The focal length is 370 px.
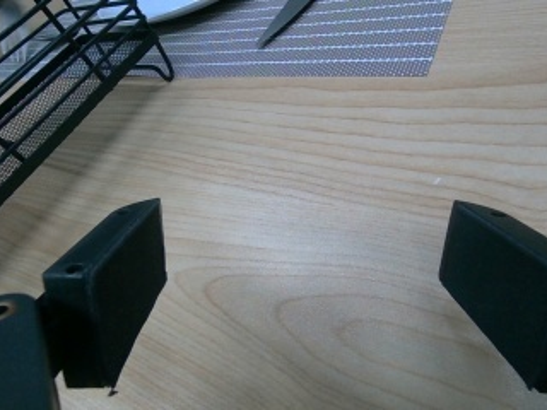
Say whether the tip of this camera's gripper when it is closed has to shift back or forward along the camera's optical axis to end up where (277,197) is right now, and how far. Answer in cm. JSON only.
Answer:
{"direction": "forward", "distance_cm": 4.2}

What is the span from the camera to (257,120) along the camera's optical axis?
0.189m

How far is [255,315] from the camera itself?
12.7 centimetres

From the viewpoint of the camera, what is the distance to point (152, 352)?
0.130 m

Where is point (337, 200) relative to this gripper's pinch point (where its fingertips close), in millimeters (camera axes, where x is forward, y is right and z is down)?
(32, 18, -8)

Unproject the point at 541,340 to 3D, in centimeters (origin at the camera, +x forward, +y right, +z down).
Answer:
(6.5, 4.7, 2.4)

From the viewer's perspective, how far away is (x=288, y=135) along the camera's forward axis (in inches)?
6.89

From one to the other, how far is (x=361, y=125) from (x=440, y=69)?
46mm

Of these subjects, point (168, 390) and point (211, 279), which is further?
point (211, 279)

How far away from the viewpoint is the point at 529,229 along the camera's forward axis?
0.253ft

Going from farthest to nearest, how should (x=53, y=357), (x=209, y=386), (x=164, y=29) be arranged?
(x=164, y=29), (x=209, y=386), (x=53, y=357)

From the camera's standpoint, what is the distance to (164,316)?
0.137 metres

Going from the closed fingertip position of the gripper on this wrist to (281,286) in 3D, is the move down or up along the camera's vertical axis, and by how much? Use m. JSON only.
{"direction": "down", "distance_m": 0.022}

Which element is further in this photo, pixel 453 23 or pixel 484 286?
pixel 453 23

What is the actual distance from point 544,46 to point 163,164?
0.181 metres

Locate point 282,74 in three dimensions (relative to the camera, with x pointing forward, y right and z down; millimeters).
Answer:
(207, 5, -73)

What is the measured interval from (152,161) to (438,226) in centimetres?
14.3

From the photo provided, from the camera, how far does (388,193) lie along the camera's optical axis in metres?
0.139

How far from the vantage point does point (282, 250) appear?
5.46 inches

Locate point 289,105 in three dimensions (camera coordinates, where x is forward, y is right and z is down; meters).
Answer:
(0.188, 0.008, -0.051)

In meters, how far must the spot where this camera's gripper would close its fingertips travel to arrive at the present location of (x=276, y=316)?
0.033

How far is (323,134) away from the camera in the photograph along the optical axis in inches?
6.63

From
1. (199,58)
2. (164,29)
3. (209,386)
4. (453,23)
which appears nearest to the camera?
(209,386)

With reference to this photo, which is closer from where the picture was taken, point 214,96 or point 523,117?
point 523,117

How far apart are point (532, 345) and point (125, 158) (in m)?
0.198

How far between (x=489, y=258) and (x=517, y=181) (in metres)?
0.062

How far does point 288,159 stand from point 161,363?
0.314ft
